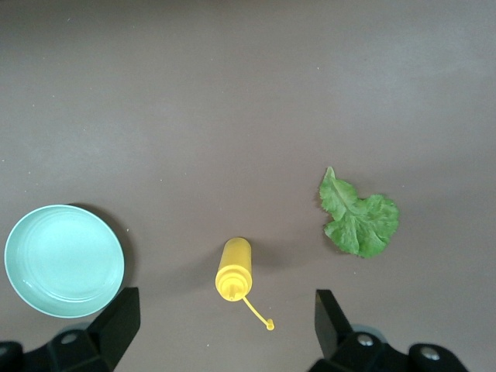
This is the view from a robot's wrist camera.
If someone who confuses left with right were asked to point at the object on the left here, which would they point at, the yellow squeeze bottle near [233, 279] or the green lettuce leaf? the green lettuce leaf
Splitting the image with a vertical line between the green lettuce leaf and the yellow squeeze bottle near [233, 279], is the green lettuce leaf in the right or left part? right
